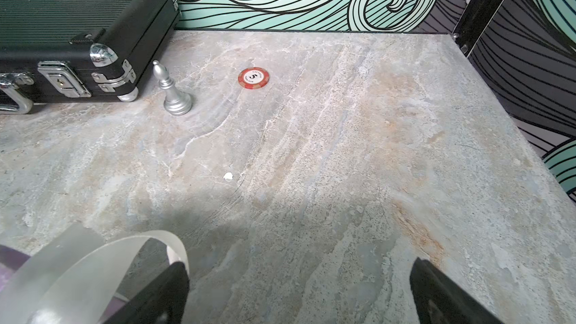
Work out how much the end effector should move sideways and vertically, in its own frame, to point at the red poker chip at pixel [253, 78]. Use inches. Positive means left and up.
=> (2.3, 0.9)
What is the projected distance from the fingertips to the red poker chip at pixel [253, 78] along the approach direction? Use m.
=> 0.251
